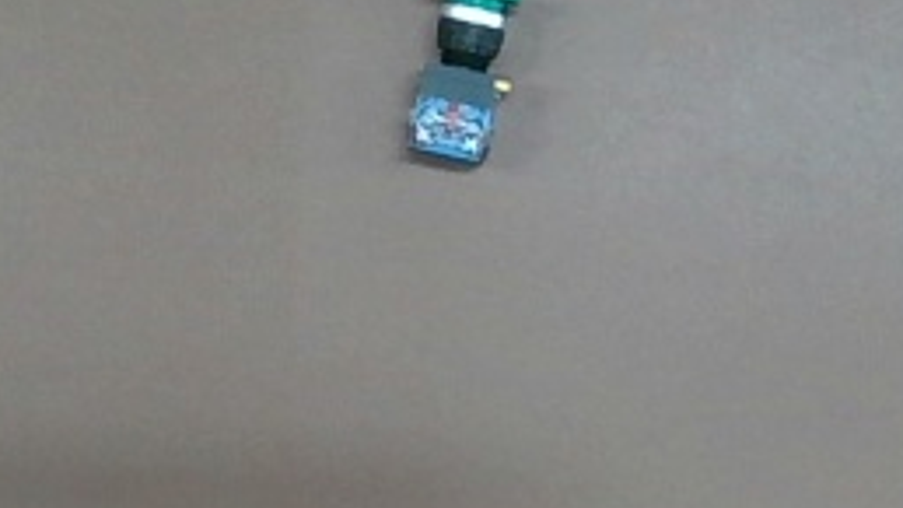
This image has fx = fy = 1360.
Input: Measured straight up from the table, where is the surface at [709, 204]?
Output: about 0 mm
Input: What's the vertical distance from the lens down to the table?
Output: about 632 mm
